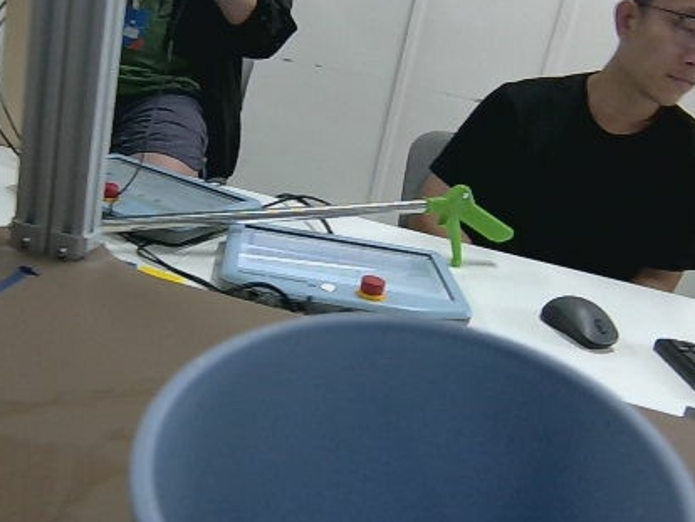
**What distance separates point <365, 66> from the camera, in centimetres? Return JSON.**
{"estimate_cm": 243.2}

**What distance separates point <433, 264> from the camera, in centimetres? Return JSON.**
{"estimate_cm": 105.2}

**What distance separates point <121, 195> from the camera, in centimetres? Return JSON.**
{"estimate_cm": 104.2}

